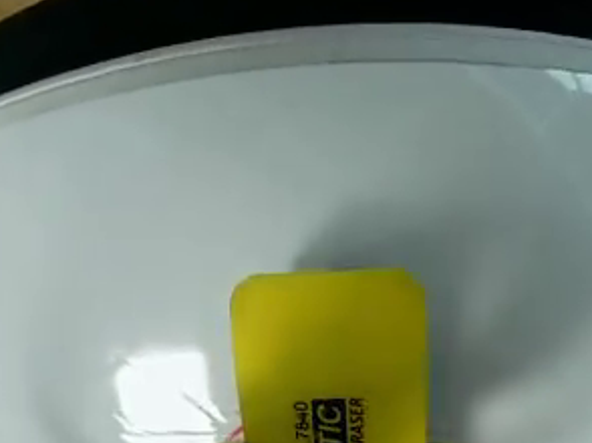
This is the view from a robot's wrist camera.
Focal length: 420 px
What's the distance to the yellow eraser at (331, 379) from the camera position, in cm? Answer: It's about 9.2 cm away.
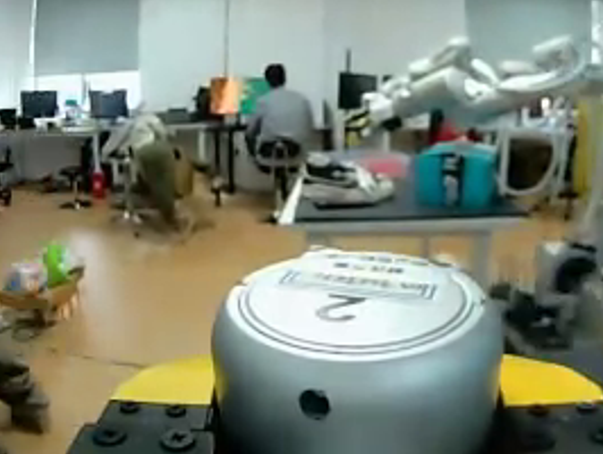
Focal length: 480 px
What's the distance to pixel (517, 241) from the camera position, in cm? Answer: It's about 322.7 cm away.
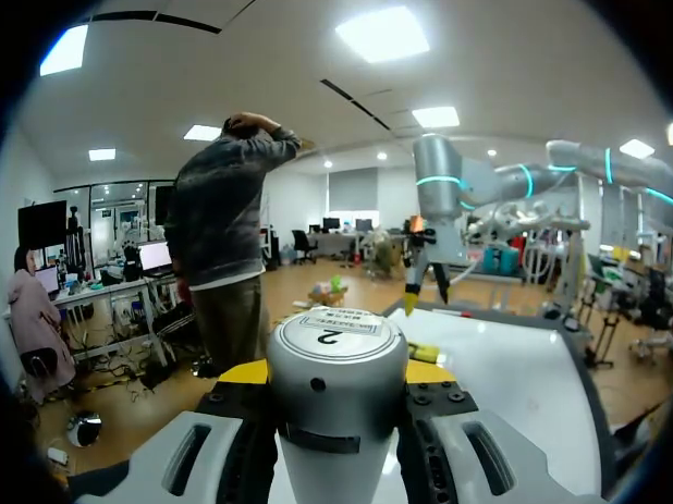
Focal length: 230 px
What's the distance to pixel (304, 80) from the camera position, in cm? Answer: It's about 195.7 cm away.
